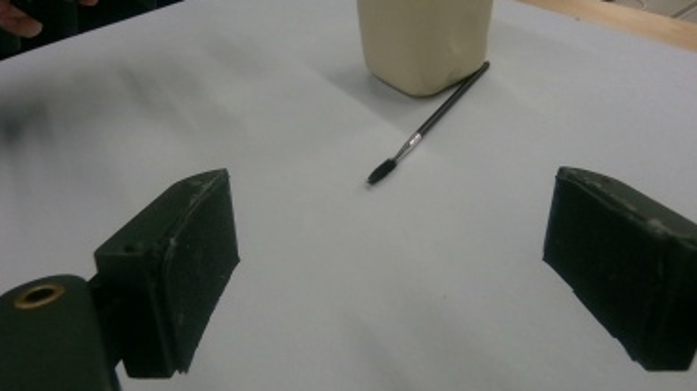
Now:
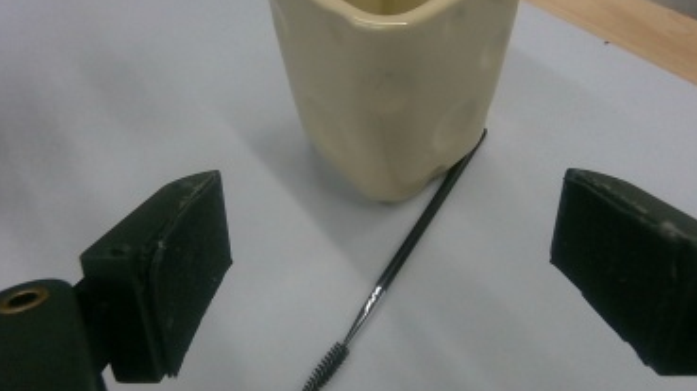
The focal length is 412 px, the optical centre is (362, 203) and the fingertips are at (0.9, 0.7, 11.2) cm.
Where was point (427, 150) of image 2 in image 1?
[447, 48]
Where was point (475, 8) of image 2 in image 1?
out of view
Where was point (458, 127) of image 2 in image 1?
[467, 36]
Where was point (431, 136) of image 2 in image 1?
[448, 37]
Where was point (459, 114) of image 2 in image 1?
[467, 22]
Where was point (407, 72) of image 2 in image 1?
out of view
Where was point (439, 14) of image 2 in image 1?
out of view
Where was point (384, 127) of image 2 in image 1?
[417, 25]
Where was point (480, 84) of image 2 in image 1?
[479, 3]
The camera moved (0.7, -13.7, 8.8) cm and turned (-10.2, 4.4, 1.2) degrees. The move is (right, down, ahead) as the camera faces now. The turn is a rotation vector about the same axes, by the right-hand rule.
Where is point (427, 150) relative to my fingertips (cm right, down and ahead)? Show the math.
In image 1: (447, 48)
Lens distortion: small
Corrected for the turn = (447, 48) rotated by (10.2, -4.4, -1.2) degrees = (416, -42)
Shift in y = -42 - 150 = -192 px
Pixels from centre = -42 - 203 = -245 px
Depth = (focal length * move down - pixels from centre * move ahead) / shift = (412 * (-13.7) - (-245) * 8.8) / (-192) = (-5644.4 - (-2156)) / (-192) = -3488.4 / (-192) = 18.2 cm
Right of the camera = (x - centre x) * depth / focal length = (427 - 362) * 18.2 / 412 = 2.9 cm
Down from the camera = (y - centre y) * depth / focal length = (150 - 203) * 18.2 / 412 = -2.3 cm
From the fingertips = (right, down, depth) - fingertips = (2.9, -2.3, 18.2) - (0.9, 0.7, 11.2) = (2.0, -3.0, 7.0) cm
Is that point where the fingertips would close? no
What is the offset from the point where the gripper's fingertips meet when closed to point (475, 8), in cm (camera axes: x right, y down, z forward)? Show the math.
In image 1: out of view, so can't triangulate
Depth ~ 13.7 cm
Right of the camera = (x - centre x) * depth / focal length = (475 - 362) * 13.7 / 412 = 3.8 cm
Down from the camera = (y - centre y) * depth / focal length = (8 - 203) * 13.7 / 412 = -6.5 cm
From the fingertips = (right, down, depth) - fingertips = (3.8, -6.5, 13.7) - (0.9, 0.7, 11.2) = (2.9, -7.2, 2.5) cm
Is that point where the fingertips would close? no
